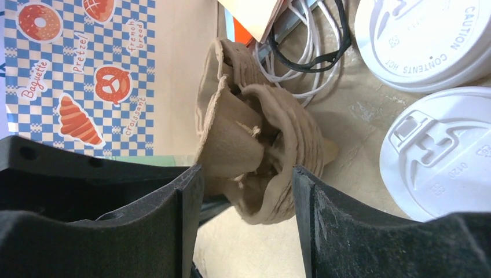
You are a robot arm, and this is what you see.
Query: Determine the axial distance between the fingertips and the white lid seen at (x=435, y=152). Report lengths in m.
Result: 0.006
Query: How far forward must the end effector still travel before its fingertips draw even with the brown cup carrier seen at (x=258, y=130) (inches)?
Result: 1.2
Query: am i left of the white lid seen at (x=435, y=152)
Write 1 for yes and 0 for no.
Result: 1
